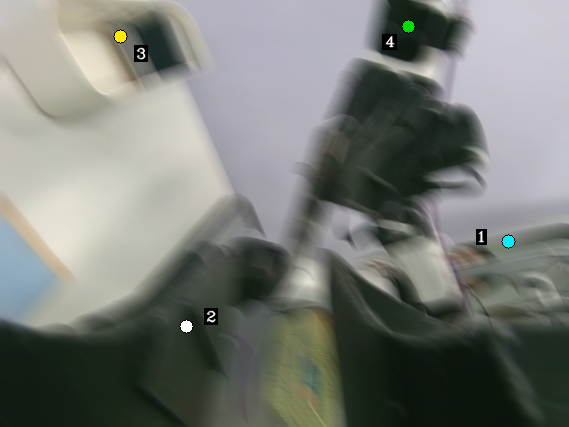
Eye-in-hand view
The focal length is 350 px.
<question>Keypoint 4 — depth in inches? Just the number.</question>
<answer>9.7</answer>
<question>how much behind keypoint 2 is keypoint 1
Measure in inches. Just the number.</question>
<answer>29.2</answer>
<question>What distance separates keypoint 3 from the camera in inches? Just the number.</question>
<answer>19.9</answer>
